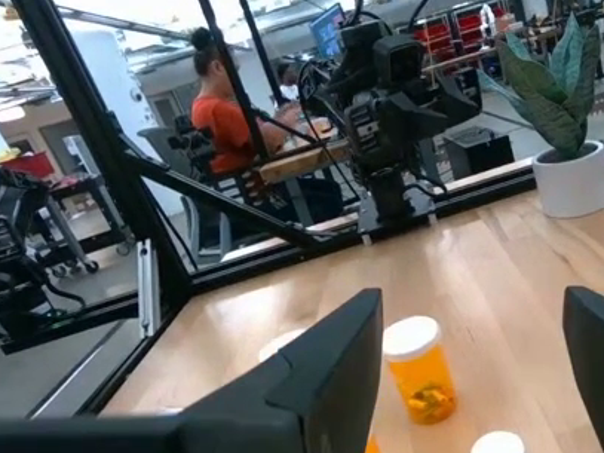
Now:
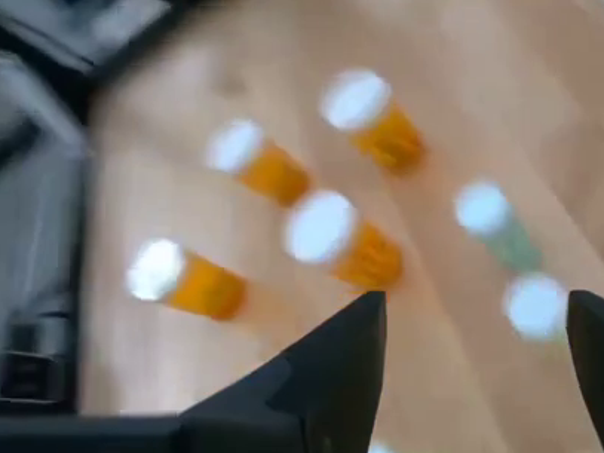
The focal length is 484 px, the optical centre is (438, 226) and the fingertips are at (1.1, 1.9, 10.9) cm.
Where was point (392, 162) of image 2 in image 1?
[420, 409]
